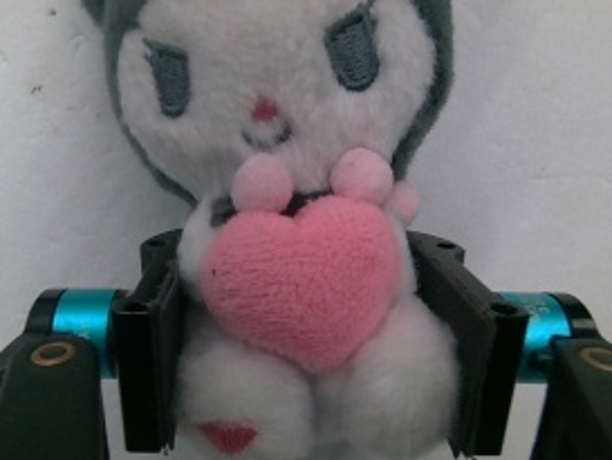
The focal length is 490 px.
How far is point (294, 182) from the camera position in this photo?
0.251ft

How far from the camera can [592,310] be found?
0.130 m

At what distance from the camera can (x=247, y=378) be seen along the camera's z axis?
0.072m

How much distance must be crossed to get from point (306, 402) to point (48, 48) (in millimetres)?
108

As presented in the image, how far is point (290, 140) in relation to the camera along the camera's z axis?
0.075 m

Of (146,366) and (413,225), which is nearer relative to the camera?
(146,366)

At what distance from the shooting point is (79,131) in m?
0.118

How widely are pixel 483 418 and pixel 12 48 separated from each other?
13.3cm

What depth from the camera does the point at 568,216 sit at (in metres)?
0.130

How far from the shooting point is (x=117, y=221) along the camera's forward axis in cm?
11.8

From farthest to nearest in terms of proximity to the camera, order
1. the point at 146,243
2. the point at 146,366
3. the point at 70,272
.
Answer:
1. the point at 70,272
2. the point at 146,243
3. the point at 146,366

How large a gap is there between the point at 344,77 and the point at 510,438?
0.099 m

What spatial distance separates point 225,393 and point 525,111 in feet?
0.344

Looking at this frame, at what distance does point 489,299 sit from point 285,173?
0.036 meters

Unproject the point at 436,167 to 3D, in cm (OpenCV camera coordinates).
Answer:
(3.2, -1.6, 12.7)

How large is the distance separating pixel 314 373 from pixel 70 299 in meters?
0.042

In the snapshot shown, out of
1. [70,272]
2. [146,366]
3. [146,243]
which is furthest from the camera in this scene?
[70,272]

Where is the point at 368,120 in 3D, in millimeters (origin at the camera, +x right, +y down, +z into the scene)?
(9, -17, 77)

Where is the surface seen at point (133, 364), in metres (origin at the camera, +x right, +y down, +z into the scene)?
(-0.025, 0.020, 0.068)

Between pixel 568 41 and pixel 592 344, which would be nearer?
pixel 592 344

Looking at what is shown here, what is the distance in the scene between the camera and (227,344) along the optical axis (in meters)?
0.074

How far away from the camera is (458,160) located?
0.128 meters
